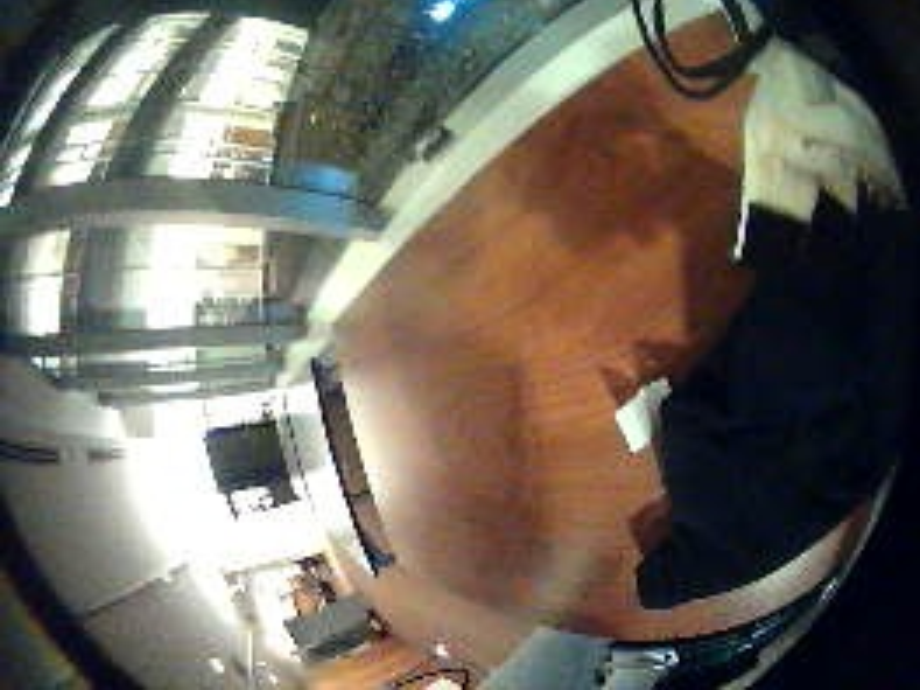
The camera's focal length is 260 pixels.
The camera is 22 cm above the work surface.
